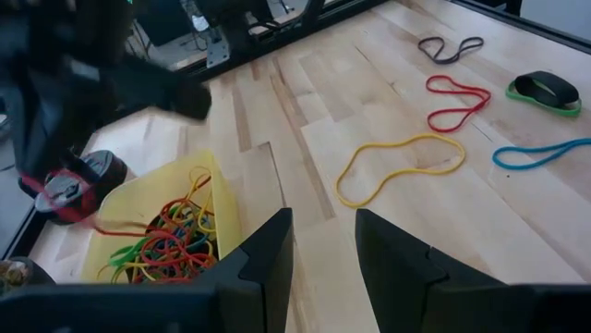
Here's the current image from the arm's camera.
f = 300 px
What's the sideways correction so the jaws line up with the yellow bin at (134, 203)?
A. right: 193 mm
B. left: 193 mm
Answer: B. left: 193 mm
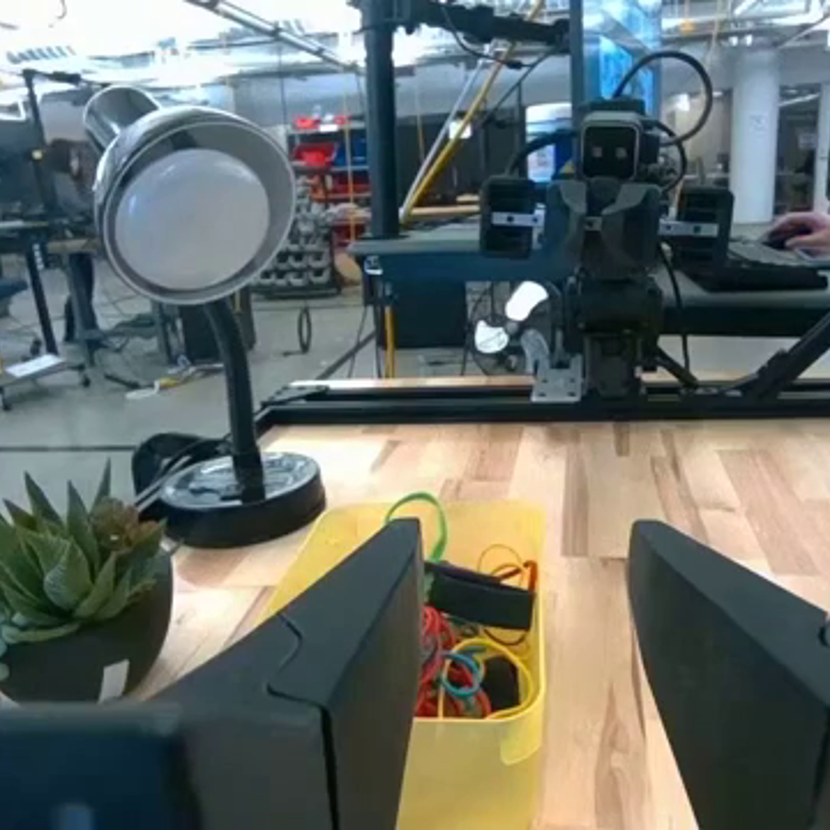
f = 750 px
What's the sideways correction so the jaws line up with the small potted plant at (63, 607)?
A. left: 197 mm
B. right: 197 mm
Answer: A. left: 197 mm
